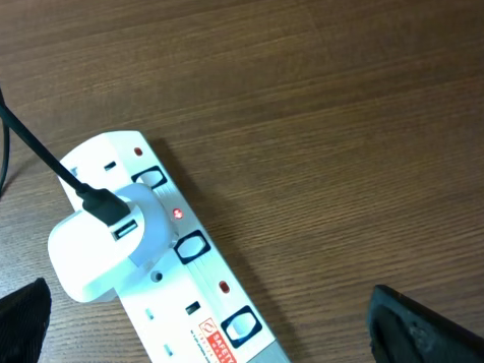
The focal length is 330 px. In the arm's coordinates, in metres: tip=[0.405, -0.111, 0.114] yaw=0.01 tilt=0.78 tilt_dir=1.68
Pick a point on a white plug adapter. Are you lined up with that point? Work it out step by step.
White plug adapter: pixel (103, 256)
Spot straight below the gripper: (225, 300)
Error right in the picture ≈ -0.064 m
Error up in the picture ≈ 0.021 m
Picture right, in the arm's axes = (cos(yaw), sin(yaw)) = (cos(0.01), sin(0.01)) = (1.000, 0.010)
Picture up, in the arm's axes = (-sin(yaw), cos(yaw)) = (-0.010, 1.000)
Move = error right × picture right + error up × picture up = -0.064 × (1.000, 0.010) + 0.021 × (-0.010, 1.000) = (-0.064, 0.020) m
New position = tip + move = (0.405, -0.111) + (-0.064, 0.020) = (0.341, -0.091) m
Length of the move = √((-0.064)² + 0.020²) = 0.067 m
Lined up (within 0.02 m)? 0.067 ≥ 0.02, so no
